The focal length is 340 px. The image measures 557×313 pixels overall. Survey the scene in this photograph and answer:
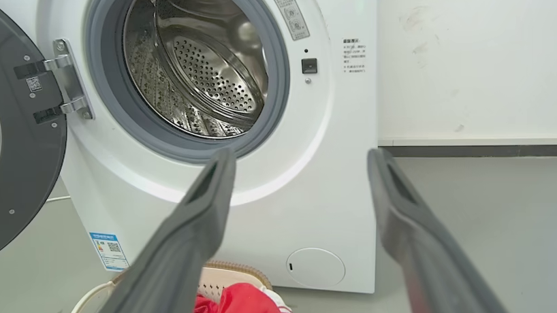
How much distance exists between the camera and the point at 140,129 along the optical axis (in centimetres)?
61.3

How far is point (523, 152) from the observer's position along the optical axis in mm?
1060

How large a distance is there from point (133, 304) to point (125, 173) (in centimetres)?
64.0

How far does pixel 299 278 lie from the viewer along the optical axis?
0.682 meters

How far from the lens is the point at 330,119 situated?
1.619 feet

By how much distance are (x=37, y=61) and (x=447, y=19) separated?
3.212 feet

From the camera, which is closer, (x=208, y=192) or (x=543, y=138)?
(x=208, y=192)

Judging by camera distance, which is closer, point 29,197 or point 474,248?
point 29,197

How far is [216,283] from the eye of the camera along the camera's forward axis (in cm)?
63.0

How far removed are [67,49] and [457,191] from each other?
100.0cm

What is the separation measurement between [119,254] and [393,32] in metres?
0.937

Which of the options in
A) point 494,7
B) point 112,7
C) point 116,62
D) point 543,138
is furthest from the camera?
point 543,138

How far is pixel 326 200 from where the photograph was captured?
0.570 metres

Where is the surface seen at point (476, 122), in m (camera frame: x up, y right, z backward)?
(0.109, 0.639, -1.046)

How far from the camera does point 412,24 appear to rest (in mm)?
951

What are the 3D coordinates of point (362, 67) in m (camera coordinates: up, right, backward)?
(0.121, 0.114, -0.445)

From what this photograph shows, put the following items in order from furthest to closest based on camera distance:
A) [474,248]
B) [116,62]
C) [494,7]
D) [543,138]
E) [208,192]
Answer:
[543,138] > [494,7] > [474,248] > [116,62] > [208,192]

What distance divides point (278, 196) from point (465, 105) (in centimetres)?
77.5

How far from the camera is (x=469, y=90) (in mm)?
1002

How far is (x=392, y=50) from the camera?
1000 millimetres

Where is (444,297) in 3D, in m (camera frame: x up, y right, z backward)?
(-0.027, 0.032, -0.065)

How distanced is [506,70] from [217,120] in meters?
0.868

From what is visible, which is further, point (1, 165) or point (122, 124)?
point (122, 124)
